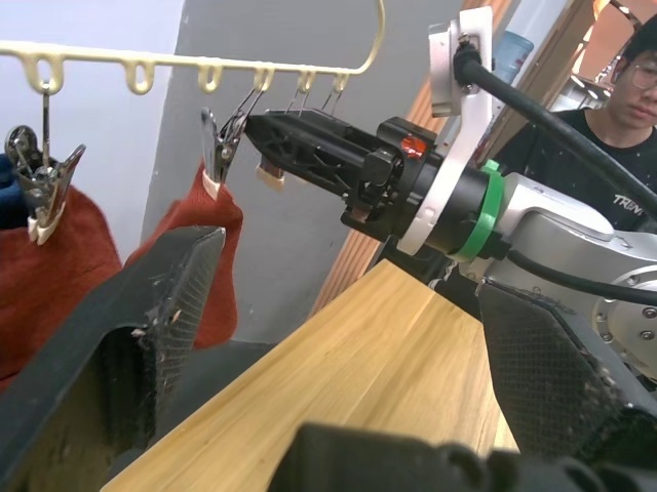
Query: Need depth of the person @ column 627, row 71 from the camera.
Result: 33.7 in
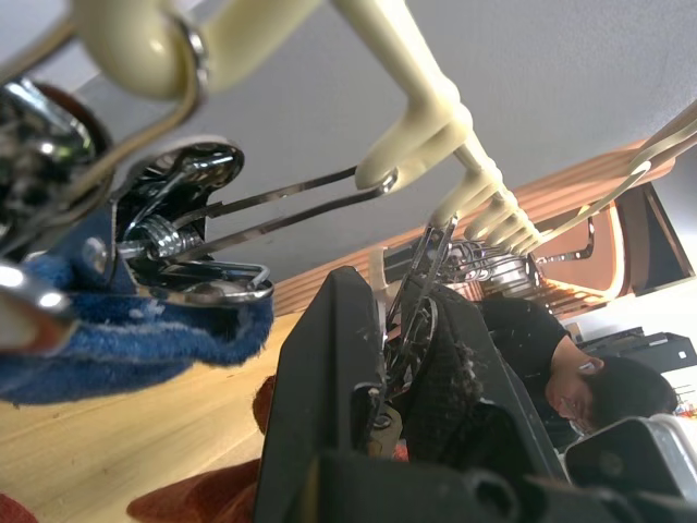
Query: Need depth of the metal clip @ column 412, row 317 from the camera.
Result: 3.1 in
